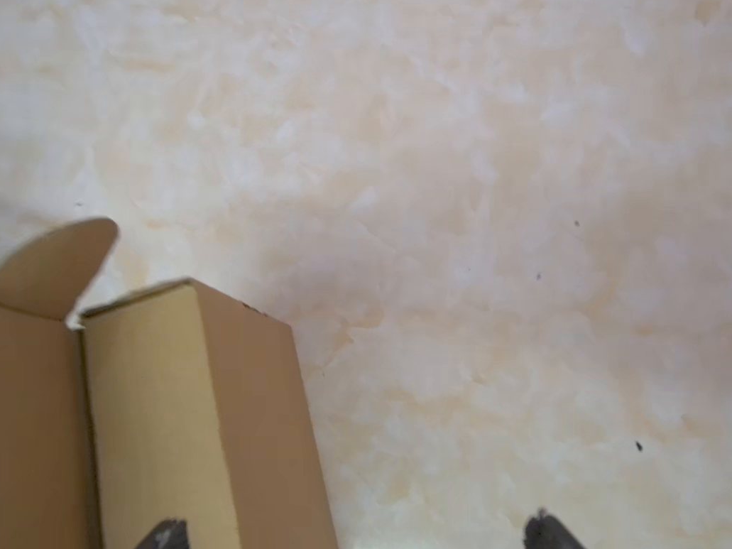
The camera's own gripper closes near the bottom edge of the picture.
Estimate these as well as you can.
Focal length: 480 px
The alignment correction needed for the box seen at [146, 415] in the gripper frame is 81 mm to the left and 40 mm down.
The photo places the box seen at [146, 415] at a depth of 184 mm.
